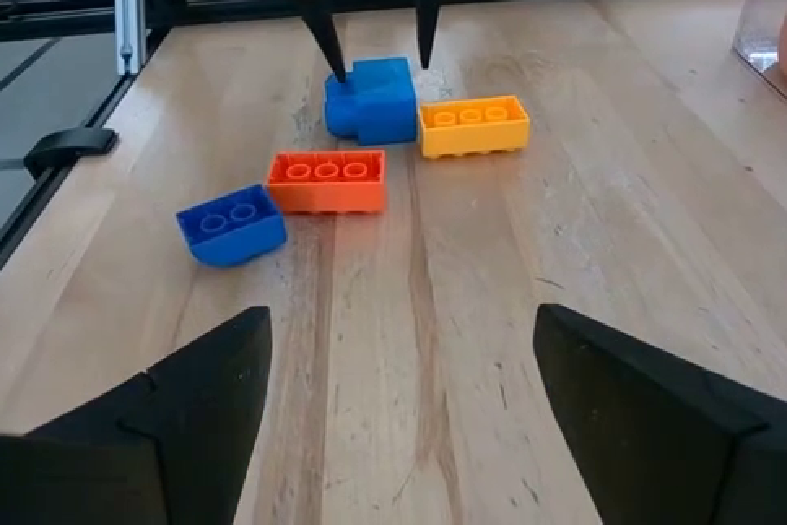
Relative to the rounded blue brick at pixel <228, 225>, which way is the yellow brick at pixel <473, 124> in the photo: right or left?
[A] left
[B] right
[B] right
Which side of the image would the orange-red brick at pixel <327, 181> move toward on its way to the yellow brick at pixel <473, 124>, the left or the right?
[A] left
[B] right
[B] right
Compared with the rounded blue brick at pixel <228, 225>, which side is the blue block at pixel <373, 99> on in the image, left or right?
[A] left
[B] right
[B] right
In the image, to move the rounded blue brick at pixel <228, 225> to the yellow brick at pixel <473, 124>, is the direction down or up?
[A] down
[B] up
[B] up
Is the rounded blue brick at pixel <228, 225> less than 2.3 cm in width?
[A] Yes
[B] No
[B] No
Which vertical direction in the image is the orange-red brick at pixel <327, 181> from the blue block at pixel <373, 99>? Select up or down.
[A] down
[B] up
[A] down
